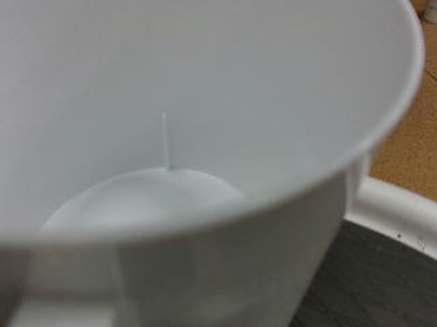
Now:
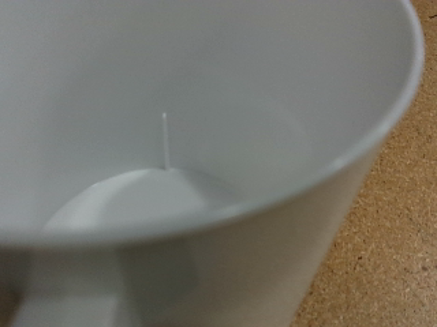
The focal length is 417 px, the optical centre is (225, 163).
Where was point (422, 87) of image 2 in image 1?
out of view
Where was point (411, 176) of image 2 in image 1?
out of view
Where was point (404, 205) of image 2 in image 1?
out of view
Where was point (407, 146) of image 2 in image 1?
out of view
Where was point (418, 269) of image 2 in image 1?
out of view
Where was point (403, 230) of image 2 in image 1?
out of view
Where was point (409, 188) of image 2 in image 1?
out of view
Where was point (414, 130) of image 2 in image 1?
out of view
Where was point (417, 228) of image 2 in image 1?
out of view
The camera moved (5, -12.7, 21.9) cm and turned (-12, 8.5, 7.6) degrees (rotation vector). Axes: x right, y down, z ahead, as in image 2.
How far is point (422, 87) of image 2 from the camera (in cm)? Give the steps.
Match in image 1: out of view, so can't triangulate
Depth by eye ≈ 29.8 cm
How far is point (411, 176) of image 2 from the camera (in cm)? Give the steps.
Match in image 1: out of view, so can't triangulate
Depth by eye ≈ 25.0 cm
